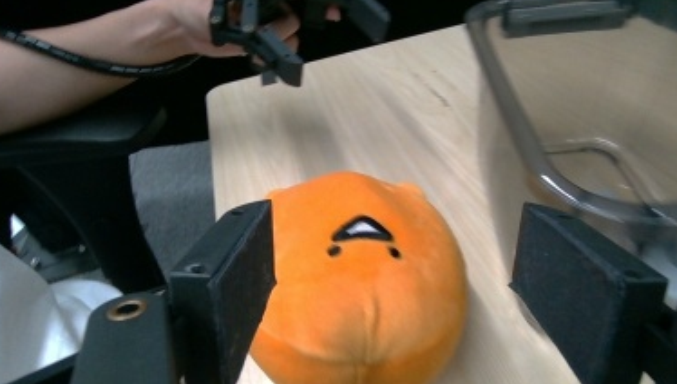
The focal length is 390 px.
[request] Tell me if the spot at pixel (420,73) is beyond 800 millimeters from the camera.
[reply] No.
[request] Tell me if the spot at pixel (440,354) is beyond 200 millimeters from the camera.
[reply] No.
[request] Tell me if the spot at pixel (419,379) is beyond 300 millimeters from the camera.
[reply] No.
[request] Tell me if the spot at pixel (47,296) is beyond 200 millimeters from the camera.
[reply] Yes.
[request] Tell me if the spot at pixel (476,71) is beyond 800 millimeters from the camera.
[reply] No.
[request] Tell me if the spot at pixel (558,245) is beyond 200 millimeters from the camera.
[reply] No.
